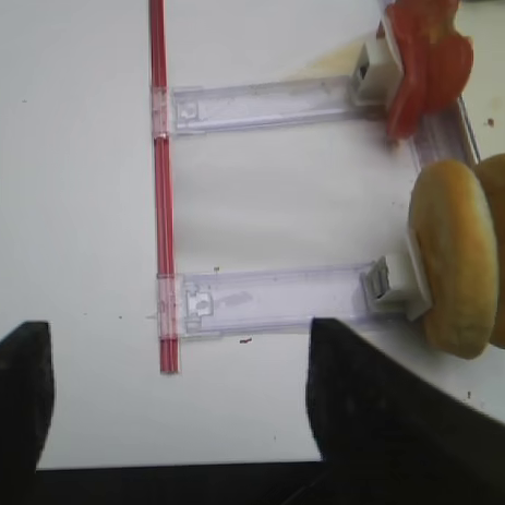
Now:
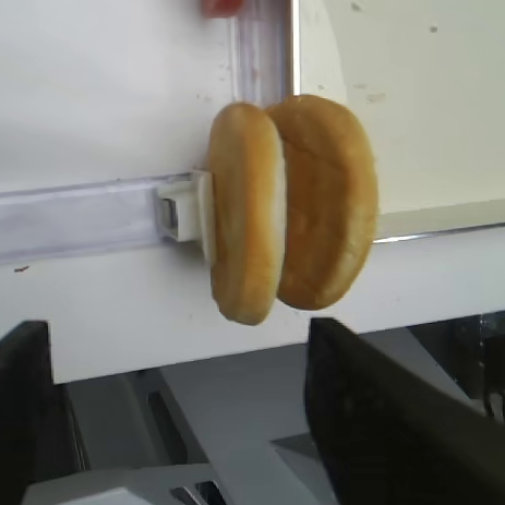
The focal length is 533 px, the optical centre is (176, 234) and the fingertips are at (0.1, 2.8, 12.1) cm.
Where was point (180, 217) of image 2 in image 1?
[390, 269]
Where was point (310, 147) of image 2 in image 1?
[504, 185]
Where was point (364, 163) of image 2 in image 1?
out of view
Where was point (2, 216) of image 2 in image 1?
[232, 292]
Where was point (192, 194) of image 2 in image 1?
[399, 249]
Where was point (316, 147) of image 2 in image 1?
out of view
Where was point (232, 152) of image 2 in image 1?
[434, 187]
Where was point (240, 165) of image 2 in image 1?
[442, 194]
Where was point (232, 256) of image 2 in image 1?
[447, 274]
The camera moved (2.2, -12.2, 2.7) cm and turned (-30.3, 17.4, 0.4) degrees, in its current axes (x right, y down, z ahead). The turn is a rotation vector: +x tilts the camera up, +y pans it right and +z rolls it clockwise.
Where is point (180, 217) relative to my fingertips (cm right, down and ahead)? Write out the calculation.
Same point in image 1: (390, 269)
Lens distortion: small
Corrected for the turn = (390, 269) rotated by (30.3, -17.4, -0.4) degrees = (227, -27)
Shift in y = -27 - 217 = -244 px
Pixels from centre = -27 - 234 = -261 px
Depth = (focal length × move down - pixels from centre × move ahead) / shift = (533 × (-12.2) - (-261) × 2.7) / (-244) = (-6502.6 - (-704.7)) / (-244) = -5797.9 / (-244) = 23.8 cm
Right of the camera = (x - centre x) × depth / focal length = (180 - 176) × 23.8 / 533 = 0.2 cm
Down from the camera = (y - centre y) × depth / focal length = (217 - 234) × 23.8 / 533 = -0.8 cm
From the fingertips = (right, down, depth) - fingertips = (0.2, -0.8, 23.8) - (0.1, 2.8, 12.1) = (0.1, -3.6, 11.7) cm
Would closing now pinch that exact spot? no
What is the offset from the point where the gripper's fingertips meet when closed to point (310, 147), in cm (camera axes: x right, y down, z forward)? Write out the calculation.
Same point in image 1: (504, 185)
Lens distortion: small
Corrected for the turn = (504, 185) rotated by (30.3, -17.4, -0.4) degrees = (349, -118)
Shift in y = -118 - 147 = -265 px
Pixels from centre = -118 - 234 = -352 px
Depth = (focal length × move down - pixels from centre × move ahead) / shift = (533 × (-12.2) - (-352) × 2.7) / (-265) = (-6502.6 - (-950.4)) / (-265) = -5552.2 / (-265) = 21.0 cm
Right of the camera = (x - centre x) × depth / focal length = (310 - 176) × 21.0 / 533 = 5.3 cm
Down from the camera = (y - centre y) × depth / focal length = (147 - 234) × 21.0 / 533 = -3.4 cm
From the fingertips = (right, down, depth) - fingertips = (5.3, -3.4, 21.0) - (0.1, 2.8, 12.1) = (5.2, -6.2, 8.9) cm
Would closing now pinch that exact spot? no
